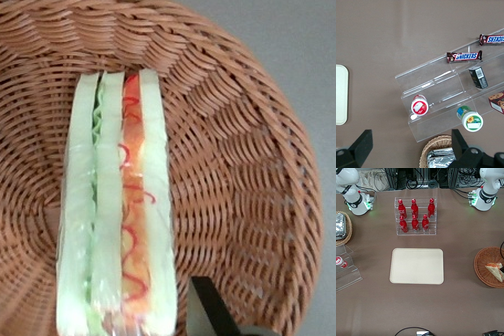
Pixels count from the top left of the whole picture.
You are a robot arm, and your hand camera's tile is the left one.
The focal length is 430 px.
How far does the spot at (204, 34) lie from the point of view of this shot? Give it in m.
0.231 meters
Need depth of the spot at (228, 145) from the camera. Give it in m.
0.281 meters
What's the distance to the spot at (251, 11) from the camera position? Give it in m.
0.283 meters
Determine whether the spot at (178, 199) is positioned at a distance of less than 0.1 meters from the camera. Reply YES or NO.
NO
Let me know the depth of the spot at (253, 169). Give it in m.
0.275 meters
